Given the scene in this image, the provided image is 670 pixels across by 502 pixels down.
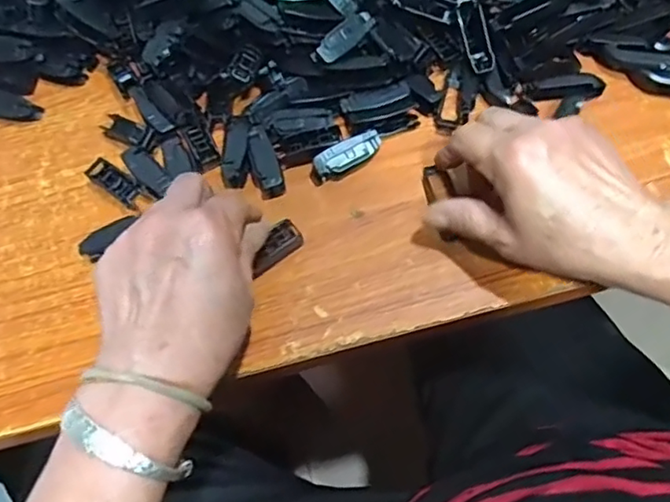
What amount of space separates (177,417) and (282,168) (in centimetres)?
19.7

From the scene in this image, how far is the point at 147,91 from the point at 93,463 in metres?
0.270

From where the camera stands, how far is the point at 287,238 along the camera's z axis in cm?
38.4

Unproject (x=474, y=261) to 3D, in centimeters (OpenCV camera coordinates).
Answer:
(8.9, 0.6, 37.3)

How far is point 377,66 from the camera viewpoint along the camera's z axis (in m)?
0.402

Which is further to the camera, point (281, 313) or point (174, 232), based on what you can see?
point (281, 313)

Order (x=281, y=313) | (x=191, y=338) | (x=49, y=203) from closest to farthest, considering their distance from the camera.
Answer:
1. (x=191, y=338)
2. (x=281, y=313)
3. (x=49, y=203)

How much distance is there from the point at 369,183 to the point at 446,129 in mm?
67

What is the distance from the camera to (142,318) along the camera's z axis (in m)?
0.287

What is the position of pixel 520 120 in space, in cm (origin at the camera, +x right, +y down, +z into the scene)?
(10.1, -7.1, 31.7)

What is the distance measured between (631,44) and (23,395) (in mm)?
463

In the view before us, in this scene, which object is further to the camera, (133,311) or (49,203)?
(49,203)

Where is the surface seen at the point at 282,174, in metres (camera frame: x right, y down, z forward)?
(-0.036, -0.053, 0.410)

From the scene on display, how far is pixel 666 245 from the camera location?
28.5 cm

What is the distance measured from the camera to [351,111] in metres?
0.414

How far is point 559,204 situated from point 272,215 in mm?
191

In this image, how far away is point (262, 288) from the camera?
0.387 metres

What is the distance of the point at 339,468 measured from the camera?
0.905 m

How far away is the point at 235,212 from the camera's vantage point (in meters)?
0.322

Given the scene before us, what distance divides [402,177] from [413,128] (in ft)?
0.133

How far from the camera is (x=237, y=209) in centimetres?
32.5

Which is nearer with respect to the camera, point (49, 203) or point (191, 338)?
point (191, 338)

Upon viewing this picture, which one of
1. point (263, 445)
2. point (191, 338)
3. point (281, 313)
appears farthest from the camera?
point (263, 445)
